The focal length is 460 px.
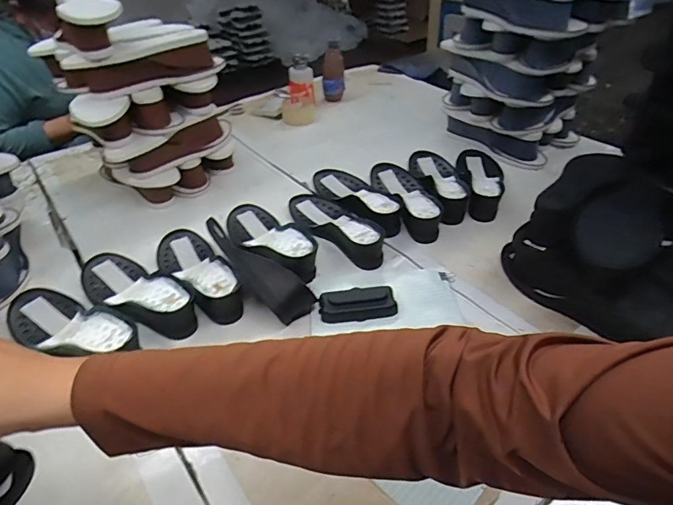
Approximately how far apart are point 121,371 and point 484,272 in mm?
589

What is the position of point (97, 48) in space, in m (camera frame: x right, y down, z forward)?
(-0.401, -0.342, 0.777)

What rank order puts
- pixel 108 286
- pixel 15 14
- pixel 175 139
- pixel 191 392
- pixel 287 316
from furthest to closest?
pixel 15 14, pixel 175 139, pixel 108 286, pixel 287 316, pixel 191 392

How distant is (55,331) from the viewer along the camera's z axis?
660 millimetres

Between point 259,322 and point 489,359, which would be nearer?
point 489,359

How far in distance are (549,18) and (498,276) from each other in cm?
44.6

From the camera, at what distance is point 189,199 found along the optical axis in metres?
0.946

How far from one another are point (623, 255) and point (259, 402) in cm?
46.5

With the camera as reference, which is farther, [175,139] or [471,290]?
[175,139]

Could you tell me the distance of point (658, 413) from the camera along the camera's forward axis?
0.751 ft

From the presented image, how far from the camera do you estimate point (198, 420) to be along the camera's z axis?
285 millimetres

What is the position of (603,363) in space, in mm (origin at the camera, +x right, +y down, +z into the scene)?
(147, 61, 254)

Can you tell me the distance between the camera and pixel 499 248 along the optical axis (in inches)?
30.67

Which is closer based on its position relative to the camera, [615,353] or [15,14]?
[615,353]

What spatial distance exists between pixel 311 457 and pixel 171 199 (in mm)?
751

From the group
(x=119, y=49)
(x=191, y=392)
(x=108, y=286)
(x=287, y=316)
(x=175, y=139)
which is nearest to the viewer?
(x=191, y=392)

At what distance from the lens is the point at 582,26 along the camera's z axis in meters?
0.782

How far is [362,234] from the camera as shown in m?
0.748

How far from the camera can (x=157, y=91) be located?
85.4 centimetres

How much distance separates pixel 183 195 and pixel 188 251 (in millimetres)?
197

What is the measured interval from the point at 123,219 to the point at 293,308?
0.446 m

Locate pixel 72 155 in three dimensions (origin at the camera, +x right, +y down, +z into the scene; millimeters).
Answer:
(-636, -235, 1115)

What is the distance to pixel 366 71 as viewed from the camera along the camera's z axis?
58.73 inches
